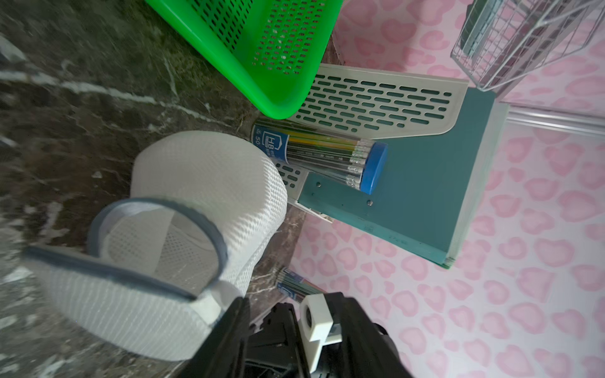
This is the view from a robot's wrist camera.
Relative to where the hand is now, is the teal folder at (423, 200) left or right? Right, I think.
How much distance separates the camera from the teal folder at (423, 200) in m? Roughly is fine. That's 0.30 m.
